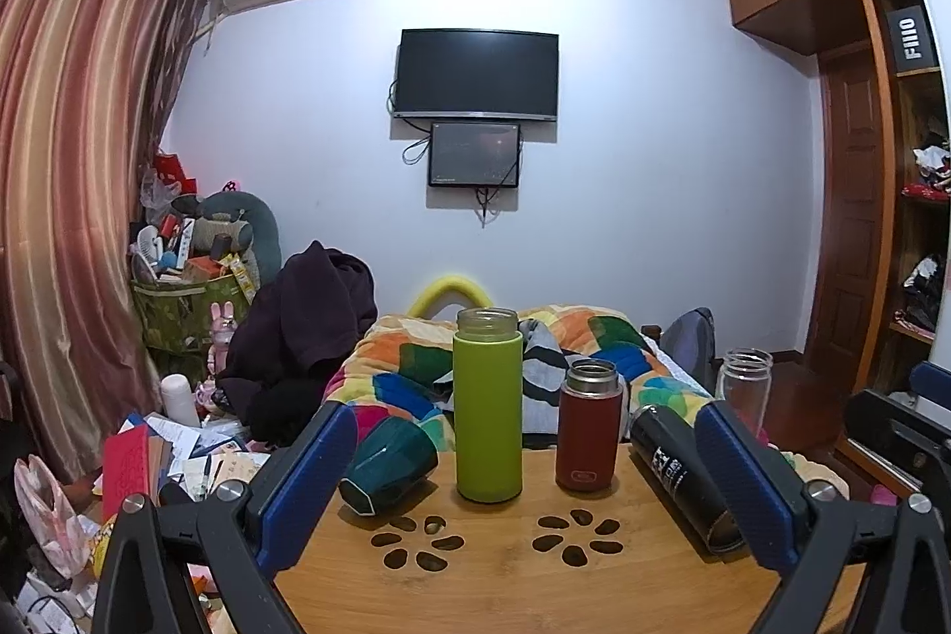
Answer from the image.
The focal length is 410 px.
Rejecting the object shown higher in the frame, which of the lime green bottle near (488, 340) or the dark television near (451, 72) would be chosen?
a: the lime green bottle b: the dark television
a
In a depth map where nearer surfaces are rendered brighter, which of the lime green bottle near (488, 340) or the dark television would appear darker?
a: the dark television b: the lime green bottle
a
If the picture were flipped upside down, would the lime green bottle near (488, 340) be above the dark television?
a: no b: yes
b
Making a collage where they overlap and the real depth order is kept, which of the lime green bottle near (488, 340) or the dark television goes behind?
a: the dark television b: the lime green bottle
a
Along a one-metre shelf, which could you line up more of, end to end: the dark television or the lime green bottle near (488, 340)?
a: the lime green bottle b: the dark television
a
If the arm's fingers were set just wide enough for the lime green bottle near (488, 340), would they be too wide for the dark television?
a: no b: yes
a
